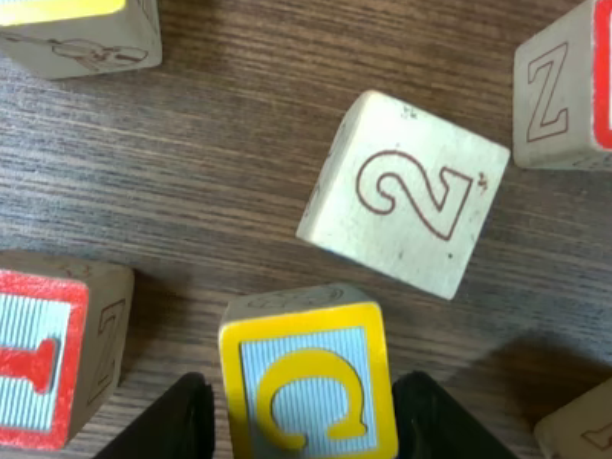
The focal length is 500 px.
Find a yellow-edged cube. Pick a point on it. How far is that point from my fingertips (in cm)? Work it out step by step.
Where the fingertips would meet: at (306, 399), depth: about 9.5 cm
Yellow-edged cube: at (303, 349), depth: about 8.8 cm
Forward = object depth - fingertip depth = 8.8 - 9.5 = -0.7 cm
Right of the fingertips: about 0.0 cm
Down from the fingertips: about -1.1 cm
Straight-line distance = sqrt(forward^2 + right^2 + down^2) = sqrt((-0.7)^2 + 0.0^2 + (-1.1)^2) = 1.3 cm
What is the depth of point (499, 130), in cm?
12.5
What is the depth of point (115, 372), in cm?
11.2
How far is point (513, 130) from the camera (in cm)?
12.4
